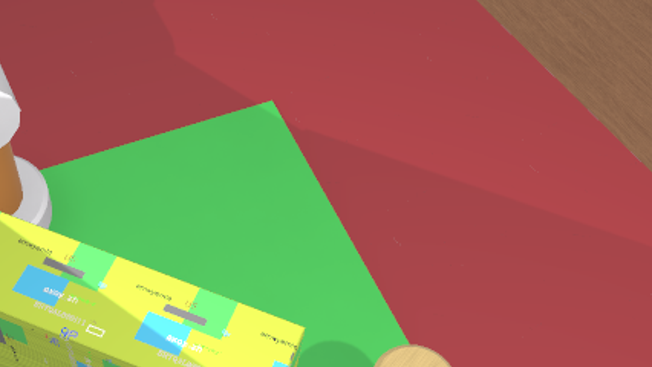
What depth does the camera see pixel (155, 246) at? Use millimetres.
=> I'd say 894 mm.
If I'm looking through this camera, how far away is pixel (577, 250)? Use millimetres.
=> Somewhere near 952 mm.
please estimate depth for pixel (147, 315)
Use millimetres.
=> 517 mm.
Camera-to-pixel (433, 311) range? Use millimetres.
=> It's roughly 892 mm from the lens.
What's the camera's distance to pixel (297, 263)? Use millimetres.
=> 902 mm, roughly.
